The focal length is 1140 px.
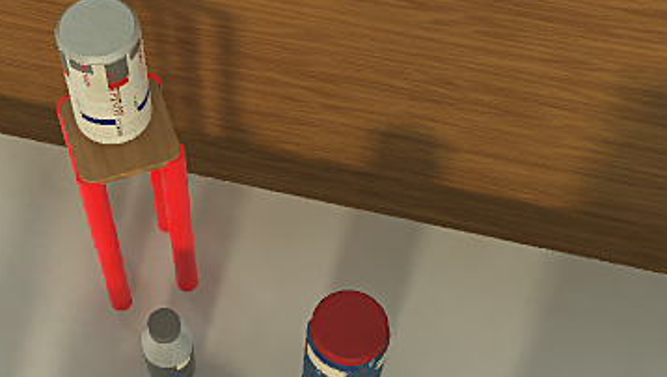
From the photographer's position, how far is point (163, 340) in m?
1.021

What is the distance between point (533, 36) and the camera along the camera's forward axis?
1042mm

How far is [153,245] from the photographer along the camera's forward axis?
1199mm

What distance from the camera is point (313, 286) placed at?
1187 mm

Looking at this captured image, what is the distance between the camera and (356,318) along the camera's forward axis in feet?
3.312

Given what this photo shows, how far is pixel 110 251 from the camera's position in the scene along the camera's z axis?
1.042 meters

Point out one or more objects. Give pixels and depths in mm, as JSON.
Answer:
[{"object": "jar", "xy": [345, 353], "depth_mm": 992}, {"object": "can", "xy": [105, 68], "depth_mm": 858}]

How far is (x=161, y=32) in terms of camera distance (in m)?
1.145
